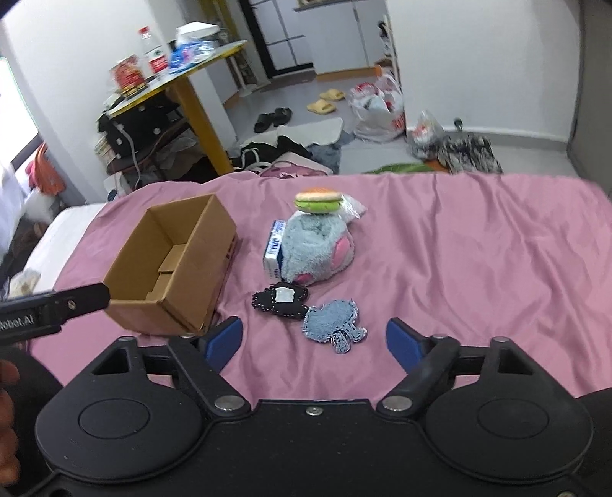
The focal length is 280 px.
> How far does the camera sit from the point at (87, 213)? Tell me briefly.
From the lens, the point at (87, 213) is about 76.4 cm away.
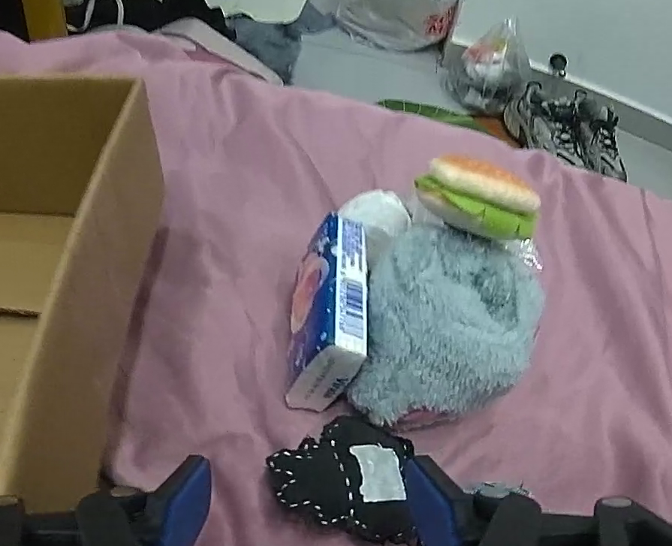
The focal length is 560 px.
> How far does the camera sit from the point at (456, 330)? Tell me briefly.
From the lens, the point at (456, 330) is about 20.9 cm away.
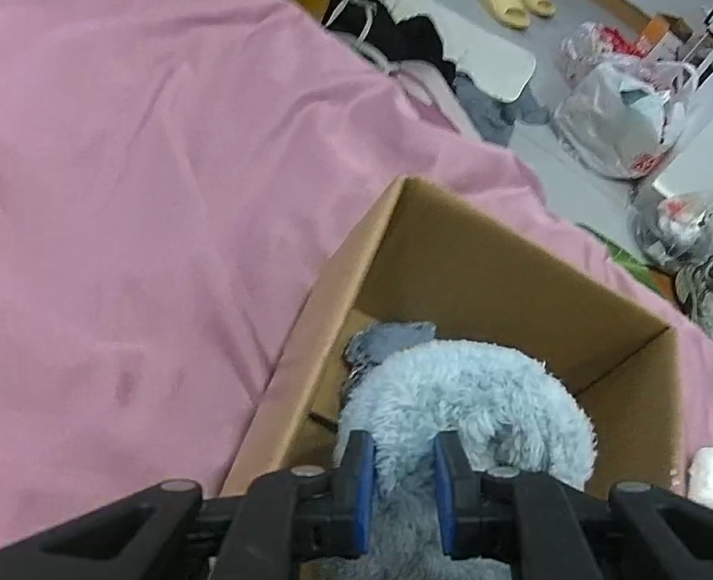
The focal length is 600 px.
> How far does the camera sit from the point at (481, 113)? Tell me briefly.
From the lens, the point at (481, 113) is about 123.5 cm away.
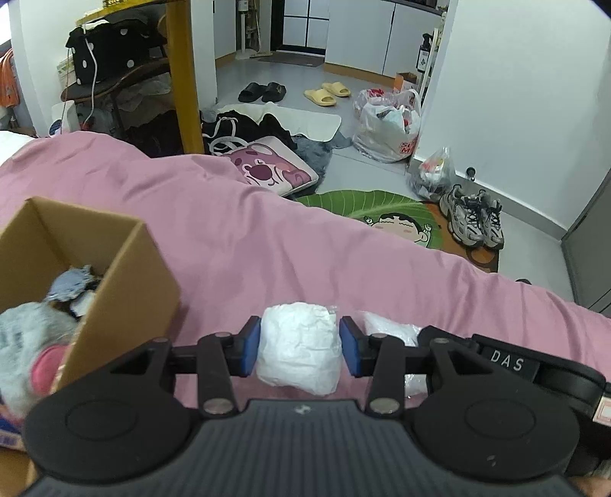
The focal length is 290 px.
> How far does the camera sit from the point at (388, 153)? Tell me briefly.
From the lens, the point at (388, 153) is about 109.3 cm away.
